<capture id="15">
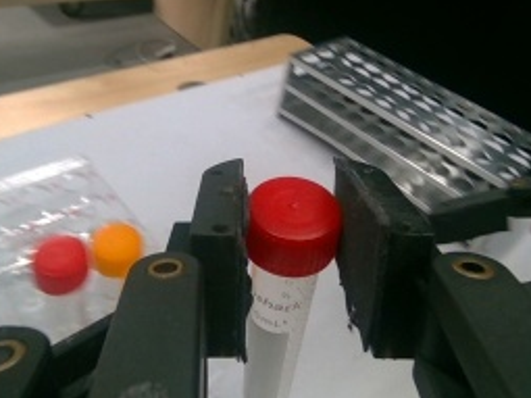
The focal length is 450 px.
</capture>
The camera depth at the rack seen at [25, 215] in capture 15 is 24.5 centimeters.
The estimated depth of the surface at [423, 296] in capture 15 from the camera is 8.0 centimeters.
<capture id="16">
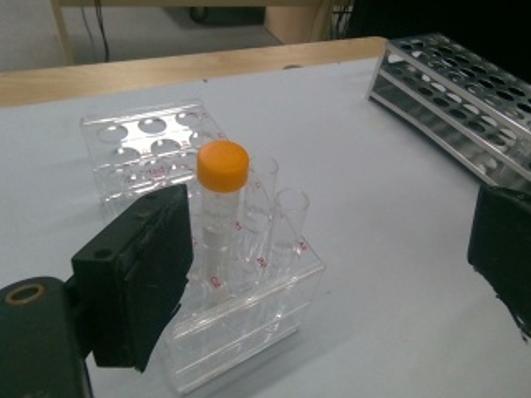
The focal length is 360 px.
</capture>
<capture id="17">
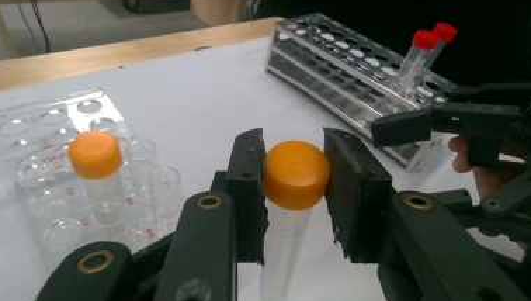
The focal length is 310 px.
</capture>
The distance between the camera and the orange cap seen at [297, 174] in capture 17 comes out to 9.5 centimeters.
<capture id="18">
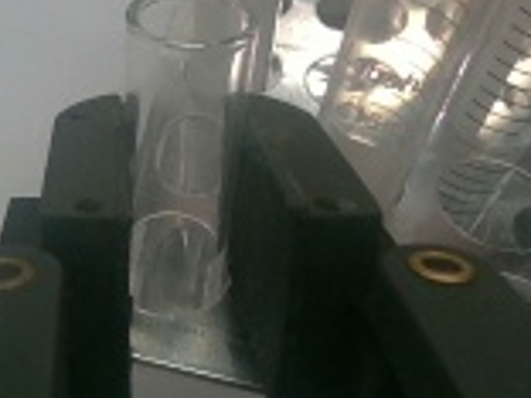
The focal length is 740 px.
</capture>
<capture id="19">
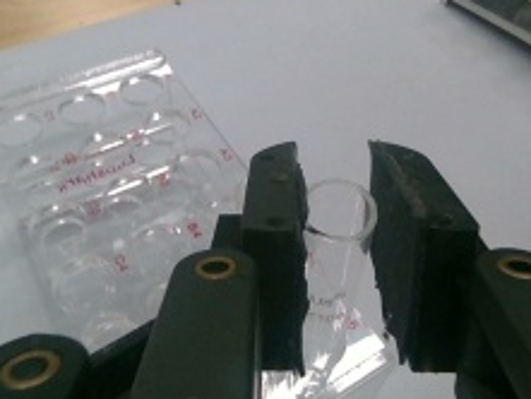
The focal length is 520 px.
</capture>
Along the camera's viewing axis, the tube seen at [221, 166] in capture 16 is 14.2 centimeters out.
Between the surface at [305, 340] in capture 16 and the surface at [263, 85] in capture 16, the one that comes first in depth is the surface at [305, 340] in capture 16.
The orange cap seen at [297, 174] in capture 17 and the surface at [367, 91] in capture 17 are 31.2 centimeters apart.
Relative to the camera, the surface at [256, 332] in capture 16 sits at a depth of 19.2 centimeters.
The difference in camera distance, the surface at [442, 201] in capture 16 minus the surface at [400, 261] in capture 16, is 5.5 centimeters.
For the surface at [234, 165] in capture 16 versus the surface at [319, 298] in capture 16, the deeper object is the surface at [319, 298] in capture 16.
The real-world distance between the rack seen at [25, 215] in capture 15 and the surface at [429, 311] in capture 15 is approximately 23.3 centimeters.
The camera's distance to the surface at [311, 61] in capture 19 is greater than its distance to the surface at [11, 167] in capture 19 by 15.6 centimeters.
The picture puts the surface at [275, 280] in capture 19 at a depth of 8.2 centimeters.
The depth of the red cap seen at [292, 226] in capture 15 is 10.1 centimeters.
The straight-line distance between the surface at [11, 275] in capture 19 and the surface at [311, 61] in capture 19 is 21.3 centimeters.
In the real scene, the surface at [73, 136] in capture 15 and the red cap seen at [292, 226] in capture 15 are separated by 36.6 centimeters, point to point.
